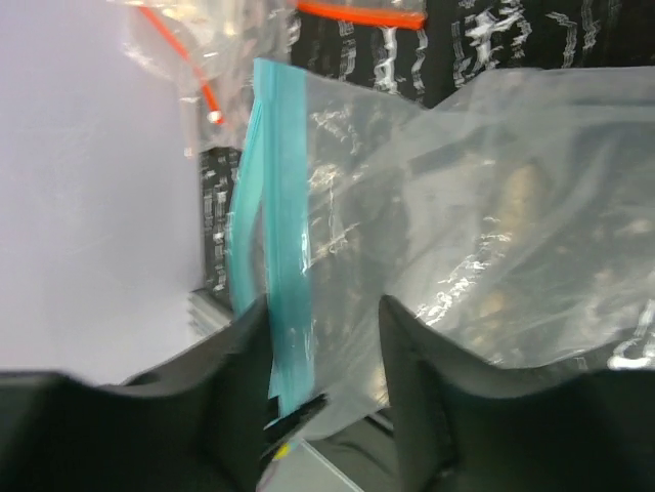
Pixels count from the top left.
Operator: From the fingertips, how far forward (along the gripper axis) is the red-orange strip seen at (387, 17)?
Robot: 13.8 inches
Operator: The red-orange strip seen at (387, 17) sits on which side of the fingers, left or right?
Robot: right
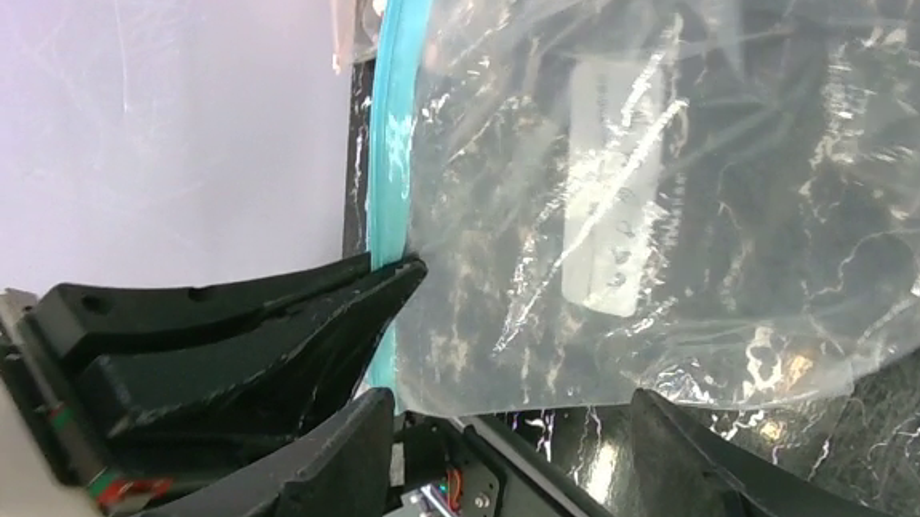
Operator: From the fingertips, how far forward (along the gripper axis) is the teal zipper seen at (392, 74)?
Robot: 3.9 inches
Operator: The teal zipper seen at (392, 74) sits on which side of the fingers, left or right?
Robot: left
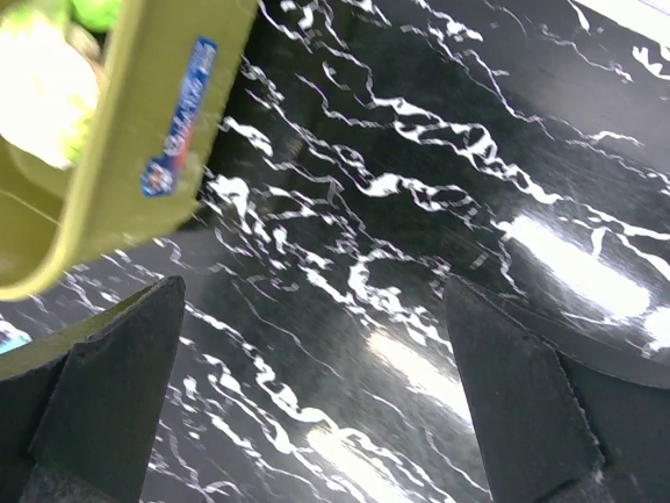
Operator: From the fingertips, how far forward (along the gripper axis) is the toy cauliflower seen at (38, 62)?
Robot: 9.8 inches
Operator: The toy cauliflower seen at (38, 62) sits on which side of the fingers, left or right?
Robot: left
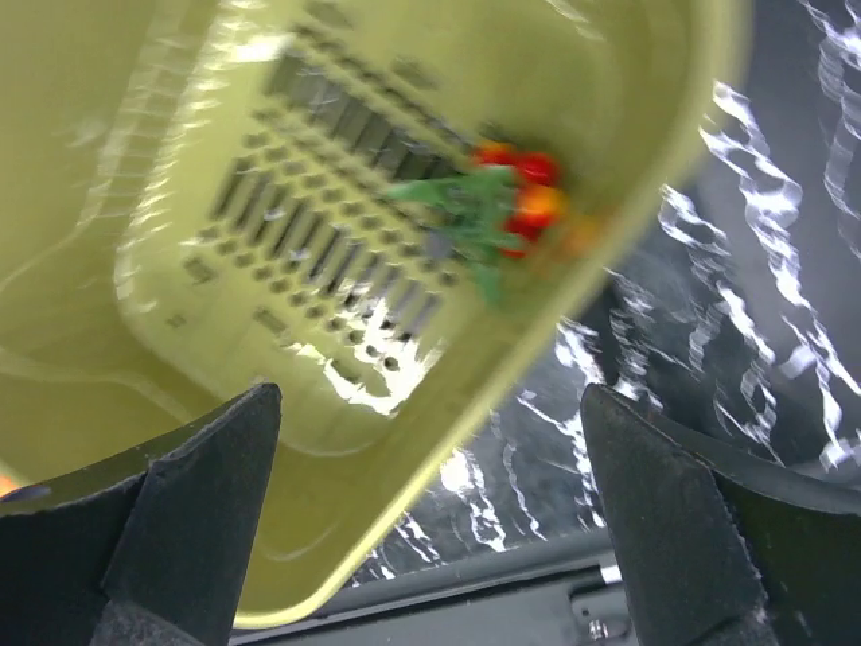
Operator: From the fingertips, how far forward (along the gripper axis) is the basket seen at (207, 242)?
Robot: 8.3 inches
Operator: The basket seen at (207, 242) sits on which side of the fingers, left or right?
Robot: left
